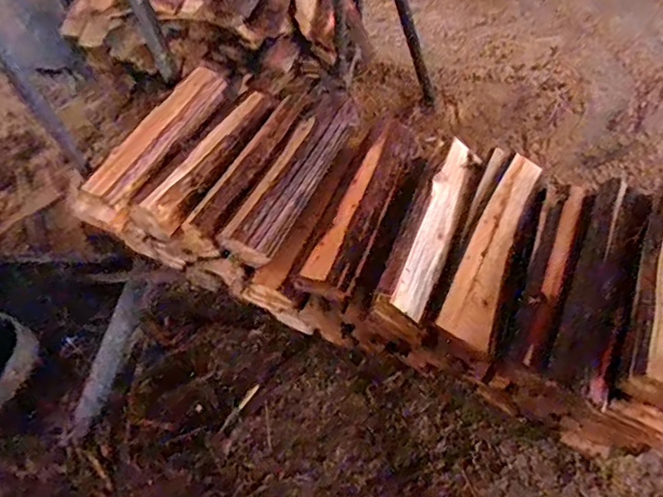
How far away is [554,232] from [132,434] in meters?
1.209

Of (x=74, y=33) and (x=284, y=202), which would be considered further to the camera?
(x=74, y=33)

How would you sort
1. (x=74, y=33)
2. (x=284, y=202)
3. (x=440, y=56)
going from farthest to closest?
(x=440, y=56) → (x=74, y=33) → (x=284, y=202)

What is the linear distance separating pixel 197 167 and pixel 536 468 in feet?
3.871

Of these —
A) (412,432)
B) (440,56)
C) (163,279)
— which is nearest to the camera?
(412,432)

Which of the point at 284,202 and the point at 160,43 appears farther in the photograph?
the point at 160,43

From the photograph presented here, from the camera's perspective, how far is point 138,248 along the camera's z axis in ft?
4.915

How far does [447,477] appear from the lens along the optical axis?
51.82 inches

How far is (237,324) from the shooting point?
5.256ft

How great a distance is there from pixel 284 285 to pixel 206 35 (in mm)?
1074

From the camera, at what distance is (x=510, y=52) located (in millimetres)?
2406

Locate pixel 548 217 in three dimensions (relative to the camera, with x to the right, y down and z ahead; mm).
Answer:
(503, -71, 1158)

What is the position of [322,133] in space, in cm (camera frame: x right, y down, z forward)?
(-2.3, -30.7, 135.1)

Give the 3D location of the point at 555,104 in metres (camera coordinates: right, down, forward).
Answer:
(0.935, -0.603, 2.093)

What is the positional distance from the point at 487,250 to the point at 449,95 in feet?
4.219

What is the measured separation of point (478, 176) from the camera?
1276mm

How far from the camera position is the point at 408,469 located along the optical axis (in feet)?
4.389

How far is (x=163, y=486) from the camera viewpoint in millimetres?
1336

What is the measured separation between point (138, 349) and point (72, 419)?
271mm

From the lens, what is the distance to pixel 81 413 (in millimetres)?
1391

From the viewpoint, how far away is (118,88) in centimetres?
221.7

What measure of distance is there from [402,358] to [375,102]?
1347mm

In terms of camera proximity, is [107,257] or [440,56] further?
[440,56]
